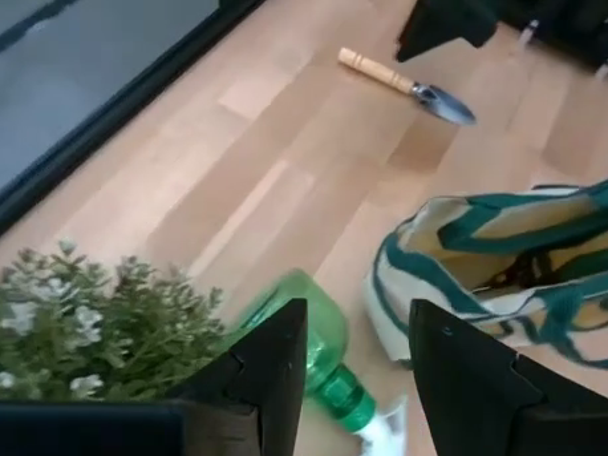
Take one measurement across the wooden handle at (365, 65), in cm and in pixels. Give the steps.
Real size ≈ 9.4 cm
Opposite edges: (339, 53), (411, 87)
Size in the image = √((411 - 339)² + (87 - 53)²) = 80 px
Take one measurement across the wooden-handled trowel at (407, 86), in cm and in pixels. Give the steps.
Real size ≈ 17.6 cm
Opposite edges: (340, 53), (475, 120)
Size in the image = √((475 - 340)² + (120 - 53)²) = 151 px
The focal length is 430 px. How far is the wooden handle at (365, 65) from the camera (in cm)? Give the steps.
Distance = focal length · real size / size in the image = 430 · 9.4 / 80 = 50.5 cm
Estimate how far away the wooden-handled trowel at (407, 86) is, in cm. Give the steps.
Distance = focal length · real size / size in the image = 430 · 17.6 / 151 = 50.1 cm
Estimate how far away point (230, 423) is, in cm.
4.5
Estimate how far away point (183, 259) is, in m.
0.378
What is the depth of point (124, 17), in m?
1.762
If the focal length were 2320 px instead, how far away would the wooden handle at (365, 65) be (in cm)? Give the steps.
Distance = focal length · real size / size in the image = 2320 · 9.4 / 80 = 272.6 cm
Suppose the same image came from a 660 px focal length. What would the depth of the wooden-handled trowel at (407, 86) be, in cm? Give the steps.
Distance = focal length · real size / size in the image = 660 · 17.6 / 151 = 76.9 cm
